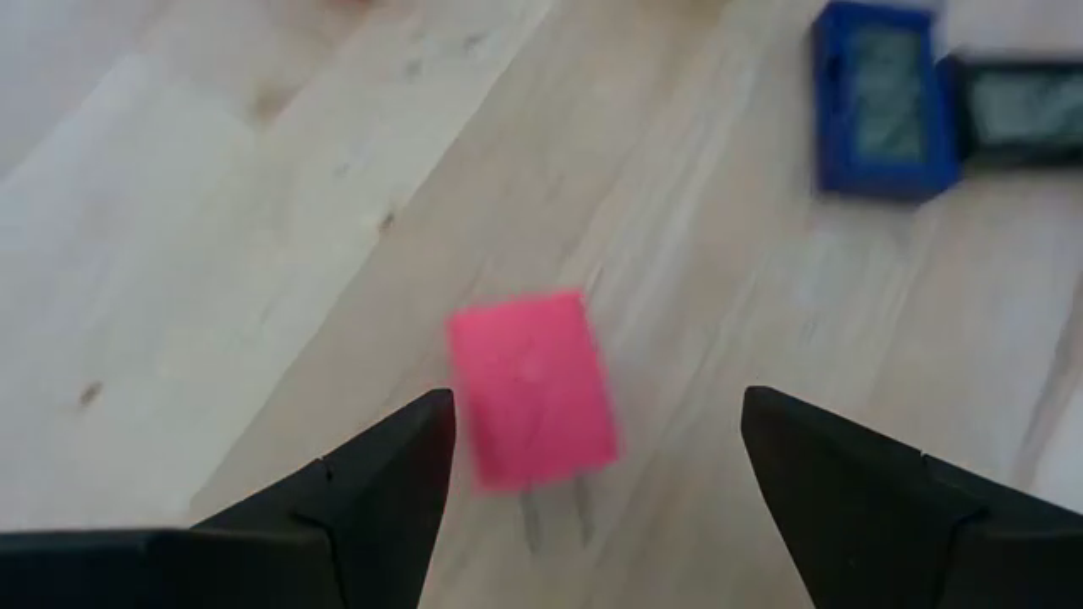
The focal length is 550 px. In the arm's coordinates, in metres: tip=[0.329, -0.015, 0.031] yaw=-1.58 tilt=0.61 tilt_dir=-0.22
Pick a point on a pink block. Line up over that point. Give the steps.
Pink block: at (533, 389)
Spot straight below the gripper: (588, 408)
Error right in the picture ~ -0.012 m
Error up in the picture ~ 0.004 m
Picture right, in the arm's axes = (cos(yaw), sin(yaw)) = (cos(-1.58), sin(-1.58)) = (-0.009, -1.000)
Picture up, in the arm's axes = (-sin(yaw), cos(yaw)) = (1.000, -0.009)
Move = error right * picture right + error up * picture up = -0.012 * (-0.009, -1.000) + 0.004 * (1.000, -0.009) = (0.004, 0.012) m
New position = tip + move = (0.329, -0.015) + (0.004, 0.012) = (0.333, -0.003) m
Length of the move = sqrt(0.004**2 + 0.012**2) = 0.013 m
Lined up before the move (within 0.02 m)? 0.013 < 0.02, so yes
